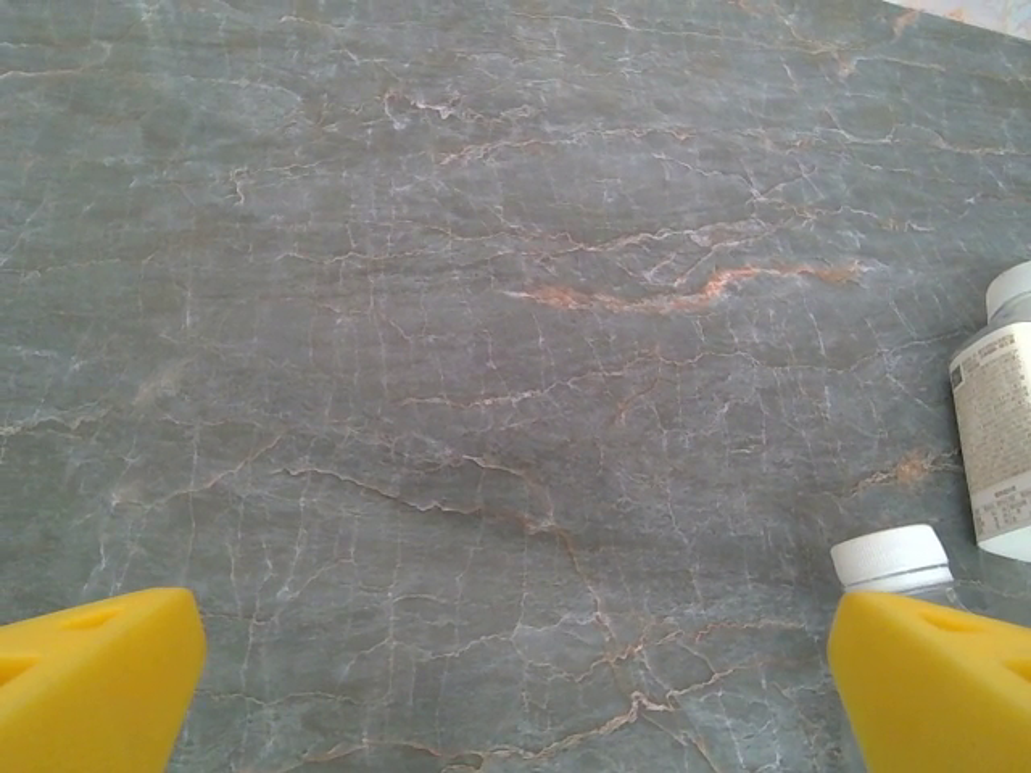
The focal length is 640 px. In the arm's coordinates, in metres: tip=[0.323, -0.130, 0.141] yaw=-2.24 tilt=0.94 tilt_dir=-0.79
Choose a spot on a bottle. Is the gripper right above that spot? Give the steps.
Bottle: at (989, 369)
Going straight down, the gripper lands at: (457, 675)
Error right in the image ~ 0.206 m
Error up in the image ~ 0.111 m
Image right, in the arm's axes = (cos(yaw), sin(yaw)) = (cos(-2.24), sin(-2.24)) = (-0.620, -0.784)
Image up, in the arm's axes = (-sin(yaw), cos(yaw)) = (0.784, -0.620)
Move = error right * image right + error up * image up = 0.206 * (-0.620, -0.784) + 0.111 * (0.784, -0.620) = (-0.041, -0.230) m
New position = tip + move = (0.323, -0.130) + (-0.041, -0.230) = (0.282, -0.360) m
Distance to move = sqrt((-0.041)**2 + (-0.230)**2) = 0.234 m
Lined up (within 0.02 m)? 0.234 >= 0.02, so no
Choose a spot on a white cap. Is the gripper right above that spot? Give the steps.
White cap: at (899, 559)
Going straight down, the gripper lands at: (457, 675)
Error right in the image ~ 0.132 m
Error up in the image ~ 0.031 m
Image right, in the arm's axes = (cos(yaw), sin(yaw)) = (cos(-2.24), sin(-2.24)) = (-0.620, -0.784)
Image up, in the arm's axes = (-sin(yaw), cos(yaw)) = (0.784, -0.620)
Move = error right * image right + error up * image up = 0.132 * (-0.620, -0.784) + 0.031 * (0.784, -0.620) = (-0.058, -0.123) m
New position = tip + move = (0.323, -0.130) + (-0.058, -0.123) = (0.265, -0.253) m
Distance to move = sqrt((-0.058)**2 + (-0.123)**2) = 0.136 m
Lined up (within 0.02 m)? 0.136 >= 0.02, so no
